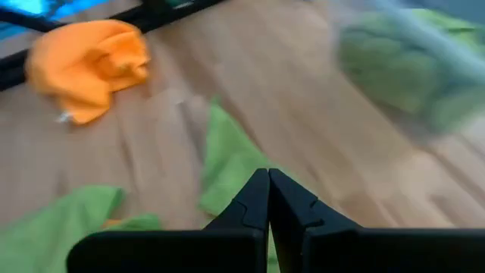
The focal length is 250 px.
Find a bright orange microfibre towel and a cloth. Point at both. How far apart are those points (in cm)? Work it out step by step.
Bright orange microfibre towel: pixel (88, 59), depth ~ 42.4 cm
Cloth: pixel (39, 239), depth ~ 26.0 cm
Offset across the image ~ 25.0 cm
Depth offset = 42.4 - 26.0 = 16.4 cm
Distance = sqrt(offset across the image**2 + depth offset**2) = sqrt(25.0**2 + 16.4**2) = 29.9 cm
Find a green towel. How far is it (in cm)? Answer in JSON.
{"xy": [235, 158], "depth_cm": 31.7}
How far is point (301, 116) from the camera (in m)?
0.36
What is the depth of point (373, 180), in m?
0.30
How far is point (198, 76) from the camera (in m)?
0.43
